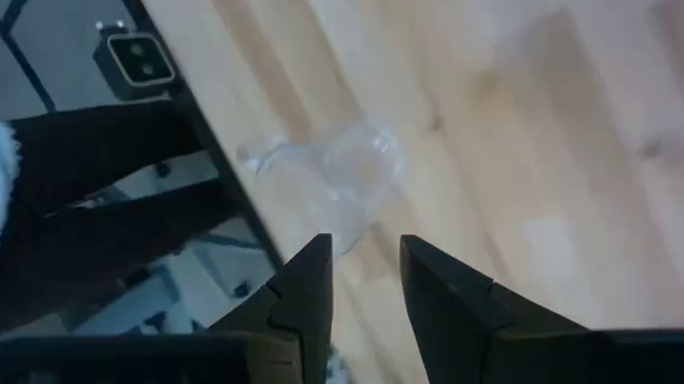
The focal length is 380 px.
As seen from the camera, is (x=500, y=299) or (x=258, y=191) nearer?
(x=500, y=299)

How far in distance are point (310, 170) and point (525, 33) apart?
177 millimetres

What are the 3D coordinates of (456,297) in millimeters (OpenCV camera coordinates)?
(21, 20, 72)

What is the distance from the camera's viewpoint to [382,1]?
24.4 centimetres

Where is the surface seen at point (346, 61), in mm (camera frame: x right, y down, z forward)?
(3, -92, 269)

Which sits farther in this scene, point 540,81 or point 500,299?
point 540,81

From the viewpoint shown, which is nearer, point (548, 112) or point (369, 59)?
point (548, 112)

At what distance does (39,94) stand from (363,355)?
2.17 meters

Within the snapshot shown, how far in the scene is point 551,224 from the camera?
249mm

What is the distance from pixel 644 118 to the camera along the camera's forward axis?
8.22 inches

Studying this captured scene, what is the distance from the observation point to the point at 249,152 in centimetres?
33.3

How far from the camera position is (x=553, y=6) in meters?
0.21

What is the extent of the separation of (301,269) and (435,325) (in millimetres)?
31

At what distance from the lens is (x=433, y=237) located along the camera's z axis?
288 mm

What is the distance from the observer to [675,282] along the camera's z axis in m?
0.23

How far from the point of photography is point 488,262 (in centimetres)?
27.6

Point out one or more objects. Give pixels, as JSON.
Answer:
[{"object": "clear cup", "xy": [331, 169]}]

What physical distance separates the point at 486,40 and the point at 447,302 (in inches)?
7.86
